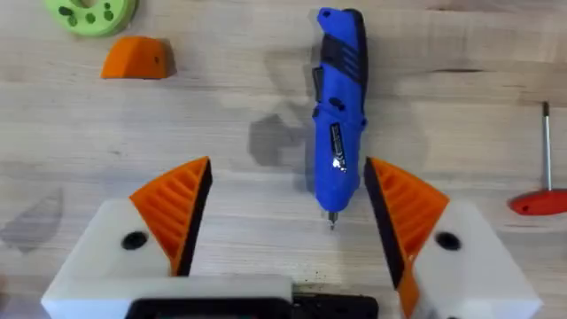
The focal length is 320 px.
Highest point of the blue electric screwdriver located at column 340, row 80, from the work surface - 4.5cm.
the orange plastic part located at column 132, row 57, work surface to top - 8.7cm.
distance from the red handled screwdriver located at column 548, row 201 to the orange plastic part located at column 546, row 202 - 0.3cm.
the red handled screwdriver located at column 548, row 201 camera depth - 35.6cm.
